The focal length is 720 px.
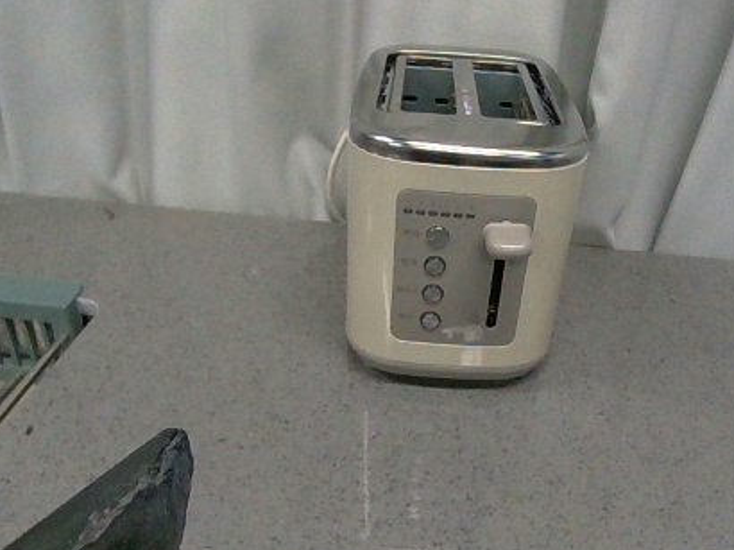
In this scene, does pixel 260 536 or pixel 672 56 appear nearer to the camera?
pixel 260 536

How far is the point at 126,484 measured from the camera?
8.4 centimetres

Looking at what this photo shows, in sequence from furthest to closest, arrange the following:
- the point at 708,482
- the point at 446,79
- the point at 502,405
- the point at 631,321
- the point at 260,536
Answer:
1. the point at 631,321
2. the point at 446,79
3. the point at 502,405
4. the point at 708,482
5. the point at 260,536

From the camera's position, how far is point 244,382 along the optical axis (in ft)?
1.690

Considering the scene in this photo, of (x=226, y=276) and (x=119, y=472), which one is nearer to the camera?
(x=119, y=472)

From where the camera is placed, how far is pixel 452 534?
39.6cm

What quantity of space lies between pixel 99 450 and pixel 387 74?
330 millimetres

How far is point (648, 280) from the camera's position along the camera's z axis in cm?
66.4

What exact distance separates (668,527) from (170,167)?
570 mm

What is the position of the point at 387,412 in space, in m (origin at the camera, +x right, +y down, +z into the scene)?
(0.015, 0.095, 0.488)

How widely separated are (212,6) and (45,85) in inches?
7.42

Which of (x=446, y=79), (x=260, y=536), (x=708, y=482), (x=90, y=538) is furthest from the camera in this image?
(x=446, y=79)

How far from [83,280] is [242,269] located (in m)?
0.137

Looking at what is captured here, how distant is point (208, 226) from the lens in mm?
741

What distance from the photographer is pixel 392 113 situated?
45.3cm

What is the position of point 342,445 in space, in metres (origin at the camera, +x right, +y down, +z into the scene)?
(-0.015, 0.110, 0.459)

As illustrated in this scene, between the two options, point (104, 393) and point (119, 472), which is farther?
point (104, 393)

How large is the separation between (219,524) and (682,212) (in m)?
0.513

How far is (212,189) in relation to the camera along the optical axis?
0.755m

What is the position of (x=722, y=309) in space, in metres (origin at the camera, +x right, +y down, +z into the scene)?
(0.320, 0.030, 0.621)

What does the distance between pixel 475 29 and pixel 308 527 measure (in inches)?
17.19

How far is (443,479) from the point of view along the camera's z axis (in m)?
0.434

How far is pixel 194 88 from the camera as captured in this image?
27.65 inches
